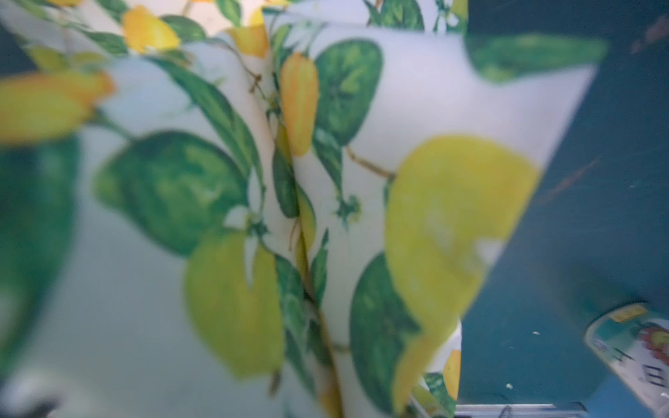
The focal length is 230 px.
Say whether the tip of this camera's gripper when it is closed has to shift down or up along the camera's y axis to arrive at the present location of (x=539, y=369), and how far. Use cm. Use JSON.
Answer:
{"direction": "down", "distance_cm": 17.8}

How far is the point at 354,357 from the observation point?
0.06 metres

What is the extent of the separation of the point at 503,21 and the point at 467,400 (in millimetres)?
446

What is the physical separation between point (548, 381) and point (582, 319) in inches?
5.47

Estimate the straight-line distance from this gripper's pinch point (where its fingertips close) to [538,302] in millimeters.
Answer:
279

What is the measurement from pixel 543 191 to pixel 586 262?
0.377ft

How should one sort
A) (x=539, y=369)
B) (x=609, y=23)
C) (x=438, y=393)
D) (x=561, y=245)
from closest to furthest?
(x=438, y=393), (x=609, y=23), (x=561, y=245), (x=539, y=369)

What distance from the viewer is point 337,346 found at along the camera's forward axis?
6.5cm

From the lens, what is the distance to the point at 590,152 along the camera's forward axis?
0.573 ft

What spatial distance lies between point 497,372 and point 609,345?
124mm

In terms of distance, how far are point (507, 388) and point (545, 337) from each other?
11.6 cm

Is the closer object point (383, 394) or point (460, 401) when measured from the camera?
point (383, 394)

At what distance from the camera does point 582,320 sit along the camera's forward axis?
0.28 meters

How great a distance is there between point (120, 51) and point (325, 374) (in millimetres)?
156

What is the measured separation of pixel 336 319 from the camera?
6.5 centimetres

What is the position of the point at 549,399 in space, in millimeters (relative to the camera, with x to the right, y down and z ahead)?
(339, 307, 374)

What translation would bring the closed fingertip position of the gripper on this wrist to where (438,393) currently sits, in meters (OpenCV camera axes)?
(0.051, 0.042, 0.021)

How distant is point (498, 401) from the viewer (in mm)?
358

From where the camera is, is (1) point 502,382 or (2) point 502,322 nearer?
(2) point 502,322

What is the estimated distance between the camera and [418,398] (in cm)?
10.0

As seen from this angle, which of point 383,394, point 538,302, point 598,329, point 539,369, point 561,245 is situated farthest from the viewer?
point 539,369

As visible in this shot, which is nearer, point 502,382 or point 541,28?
point 541,28

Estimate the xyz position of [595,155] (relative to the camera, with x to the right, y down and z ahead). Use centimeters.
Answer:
(19.6, -2.7, 17.6)

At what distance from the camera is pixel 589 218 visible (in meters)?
0.20

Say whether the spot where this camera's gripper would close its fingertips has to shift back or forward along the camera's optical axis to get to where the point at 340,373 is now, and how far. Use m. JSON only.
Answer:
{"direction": "back", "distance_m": 0.030}

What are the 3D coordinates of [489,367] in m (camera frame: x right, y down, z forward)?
(0.202, 0.214, 0.308)

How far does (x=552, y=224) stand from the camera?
20.4 centimetres
